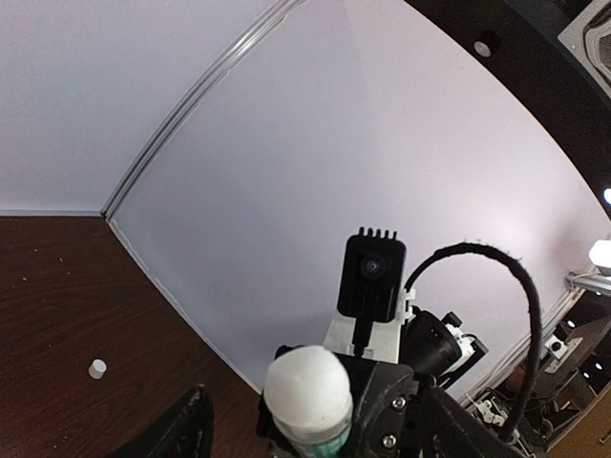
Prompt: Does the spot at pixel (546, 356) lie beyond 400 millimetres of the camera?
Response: Yes

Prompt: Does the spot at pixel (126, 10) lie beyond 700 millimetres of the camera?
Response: No

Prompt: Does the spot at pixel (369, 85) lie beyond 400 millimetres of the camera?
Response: Yes

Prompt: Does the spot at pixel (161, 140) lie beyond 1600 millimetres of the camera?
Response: No

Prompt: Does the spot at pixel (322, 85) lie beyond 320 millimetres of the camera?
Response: Yes

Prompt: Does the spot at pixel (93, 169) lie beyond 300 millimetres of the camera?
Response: Yes

